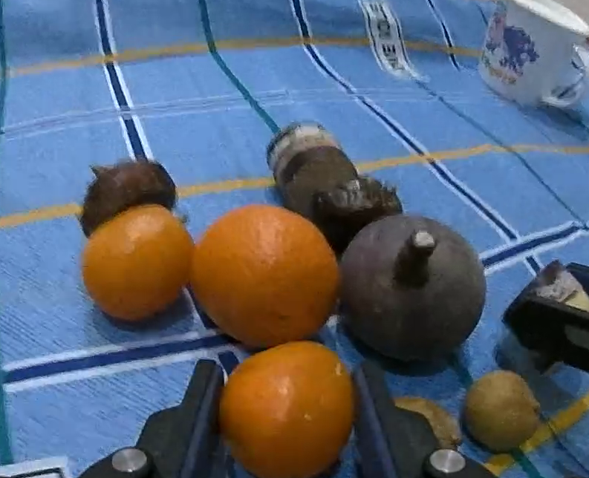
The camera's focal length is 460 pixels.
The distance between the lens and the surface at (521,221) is 22.8 cm.
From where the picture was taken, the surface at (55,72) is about 27.2 cm away.
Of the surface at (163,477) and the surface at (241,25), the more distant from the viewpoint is the surface at (241,25).
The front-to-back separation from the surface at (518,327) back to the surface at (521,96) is 23.3 cm.
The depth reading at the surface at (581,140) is 34.6 cm.
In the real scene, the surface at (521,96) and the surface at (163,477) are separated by 42.4 cm, point to point.
